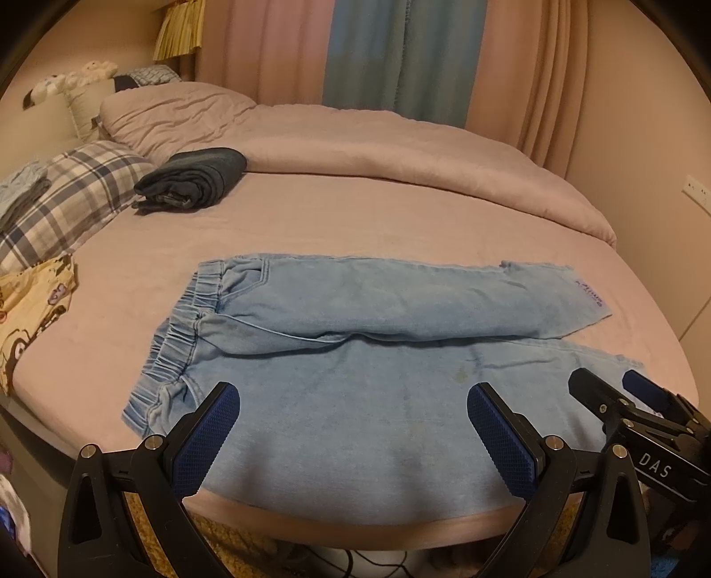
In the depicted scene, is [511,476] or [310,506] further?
[310,506]

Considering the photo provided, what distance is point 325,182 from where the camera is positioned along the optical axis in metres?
0.60

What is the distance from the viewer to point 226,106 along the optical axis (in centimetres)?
84.9

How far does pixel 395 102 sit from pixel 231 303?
1326 mm

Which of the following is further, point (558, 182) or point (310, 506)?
point (558, 182)

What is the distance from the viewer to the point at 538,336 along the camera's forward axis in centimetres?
28.2

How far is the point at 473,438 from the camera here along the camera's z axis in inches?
7.79

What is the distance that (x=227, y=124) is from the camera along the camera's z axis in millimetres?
801

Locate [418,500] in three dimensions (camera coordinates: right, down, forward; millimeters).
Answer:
(48, 149, 160)

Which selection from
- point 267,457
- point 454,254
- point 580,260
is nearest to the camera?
point 267,457

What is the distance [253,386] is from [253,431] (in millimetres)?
42

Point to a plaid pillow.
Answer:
[67, 196]

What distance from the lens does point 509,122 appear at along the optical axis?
1062 mm

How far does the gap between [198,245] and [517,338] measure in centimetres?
47.1

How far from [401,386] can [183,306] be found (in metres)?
0.22

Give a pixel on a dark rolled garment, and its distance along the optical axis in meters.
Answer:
[196,178], 0.436 meters

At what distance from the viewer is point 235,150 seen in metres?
0.56

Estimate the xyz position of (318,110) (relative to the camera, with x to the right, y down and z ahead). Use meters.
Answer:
(-0.161, -0.863, 1.008)

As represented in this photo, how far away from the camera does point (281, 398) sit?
0.21m
